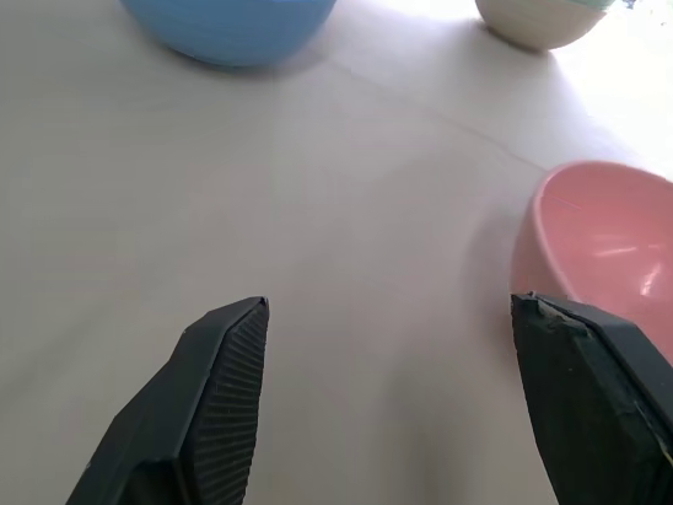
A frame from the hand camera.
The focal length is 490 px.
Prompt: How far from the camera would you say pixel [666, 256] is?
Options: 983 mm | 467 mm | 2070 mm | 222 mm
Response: 222 mm

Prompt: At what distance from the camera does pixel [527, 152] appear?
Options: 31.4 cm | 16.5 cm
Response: 31.4 cm

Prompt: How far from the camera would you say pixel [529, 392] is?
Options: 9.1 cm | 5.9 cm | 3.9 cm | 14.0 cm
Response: 9.1 cm

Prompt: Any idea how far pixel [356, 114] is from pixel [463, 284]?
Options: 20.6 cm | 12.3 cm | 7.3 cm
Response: 12.3 cm

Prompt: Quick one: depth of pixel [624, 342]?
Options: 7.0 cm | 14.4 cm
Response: 7.0 cm

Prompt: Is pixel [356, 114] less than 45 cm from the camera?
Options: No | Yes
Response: Yes

